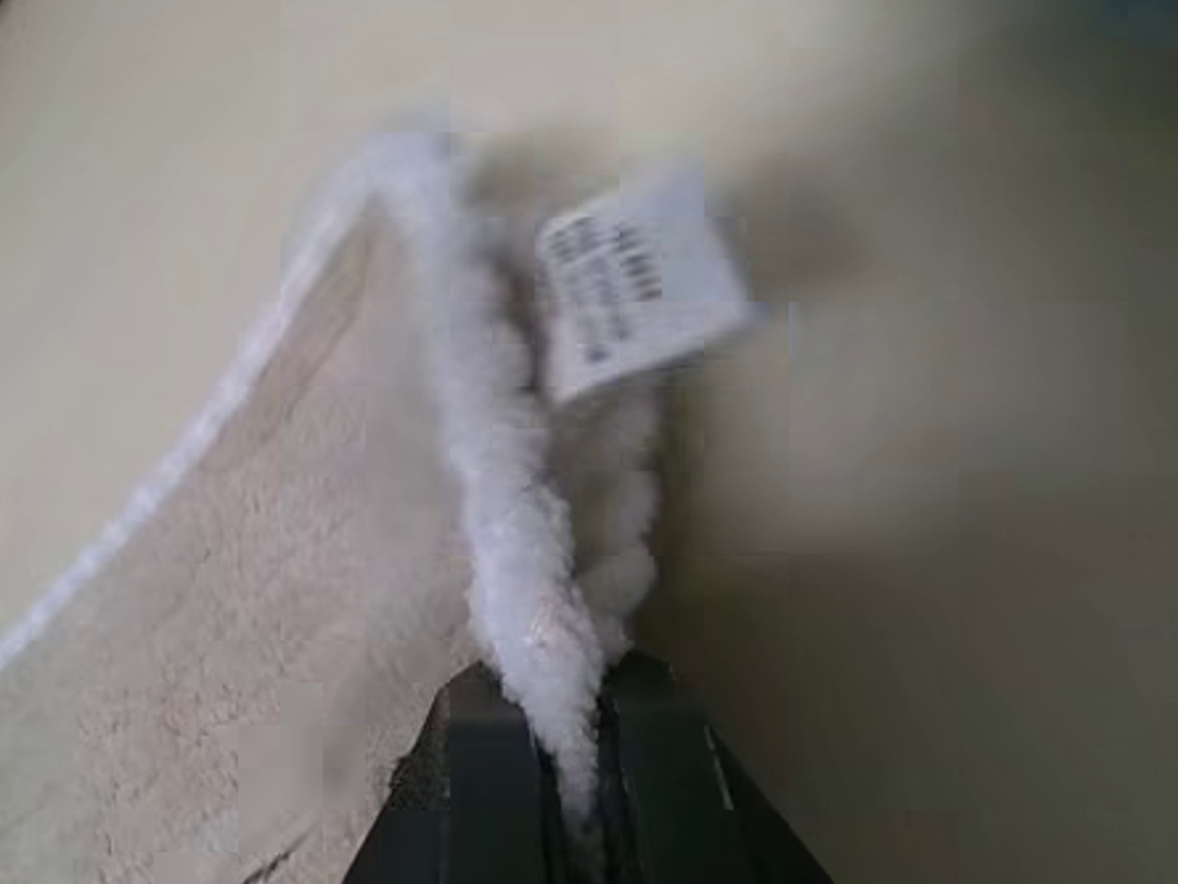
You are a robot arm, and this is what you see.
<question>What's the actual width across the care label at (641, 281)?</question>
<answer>1.8 cm</answer>
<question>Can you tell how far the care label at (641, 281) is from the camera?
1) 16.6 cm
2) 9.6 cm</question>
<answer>2) 9.6 cm</answer>
